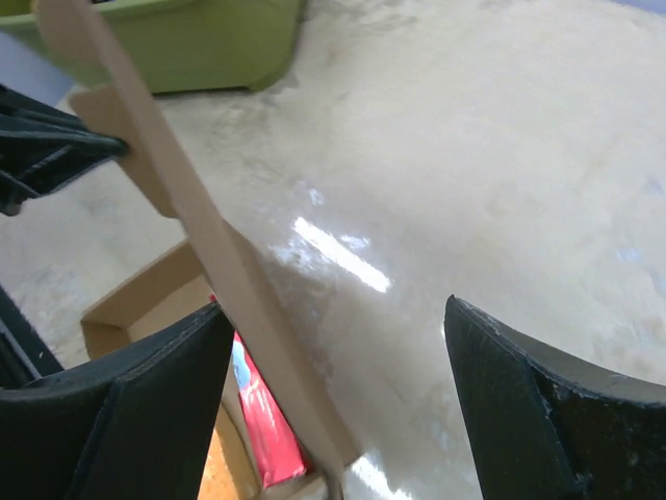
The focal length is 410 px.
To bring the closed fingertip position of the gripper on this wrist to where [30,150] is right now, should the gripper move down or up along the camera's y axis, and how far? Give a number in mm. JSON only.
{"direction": "up", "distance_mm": 92}

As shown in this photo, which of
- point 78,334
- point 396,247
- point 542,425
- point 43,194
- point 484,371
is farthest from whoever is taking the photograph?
point 78,334

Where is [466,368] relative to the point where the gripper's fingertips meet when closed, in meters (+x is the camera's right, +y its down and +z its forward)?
(0.039, 0.015, -0.028)

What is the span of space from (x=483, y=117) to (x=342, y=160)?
0.158 metres

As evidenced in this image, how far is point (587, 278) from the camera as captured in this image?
1.182 ft

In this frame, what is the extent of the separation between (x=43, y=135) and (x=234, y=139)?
0.263 m

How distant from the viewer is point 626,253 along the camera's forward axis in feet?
1.172

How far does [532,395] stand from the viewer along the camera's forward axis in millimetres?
80

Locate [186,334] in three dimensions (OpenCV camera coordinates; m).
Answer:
(-0.040, 0.020, 0.105)

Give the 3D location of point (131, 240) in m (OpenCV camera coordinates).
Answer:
(-0.268, -0.021, 0.520)

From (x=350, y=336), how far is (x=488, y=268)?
14.8cm

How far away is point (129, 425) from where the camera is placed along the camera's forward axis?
77 millimetres

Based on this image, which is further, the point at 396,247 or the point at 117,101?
the point at 396,247

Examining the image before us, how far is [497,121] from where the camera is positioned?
0.429 m

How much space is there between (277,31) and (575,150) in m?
0.351

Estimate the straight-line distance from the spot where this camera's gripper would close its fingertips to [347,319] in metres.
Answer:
0.265

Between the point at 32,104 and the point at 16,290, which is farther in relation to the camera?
the point at 16,290

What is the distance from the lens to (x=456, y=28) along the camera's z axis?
478 millimetres

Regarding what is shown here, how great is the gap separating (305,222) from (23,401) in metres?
0.409

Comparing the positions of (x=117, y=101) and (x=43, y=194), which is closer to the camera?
(x=117, y=101)

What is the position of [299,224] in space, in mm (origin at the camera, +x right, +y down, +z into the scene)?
(-47, -35, 458)

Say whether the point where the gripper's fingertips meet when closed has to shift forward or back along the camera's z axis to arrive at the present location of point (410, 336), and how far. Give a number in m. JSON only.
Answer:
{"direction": "forward", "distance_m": 0.239}

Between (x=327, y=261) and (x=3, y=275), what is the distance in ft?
1.569

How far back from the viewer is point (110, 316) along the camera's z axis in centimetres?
45.0

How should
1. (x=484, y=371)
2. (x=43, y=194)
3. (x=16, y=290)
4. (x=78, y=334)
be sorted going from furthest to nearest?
(x=16, y=290) → (x=78, y=334) → (x=43, y=194) → (x=484, y=371)

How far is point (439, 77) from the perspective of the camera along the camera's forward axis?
1.523 ft

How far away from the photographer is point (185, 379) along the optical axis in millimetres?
104
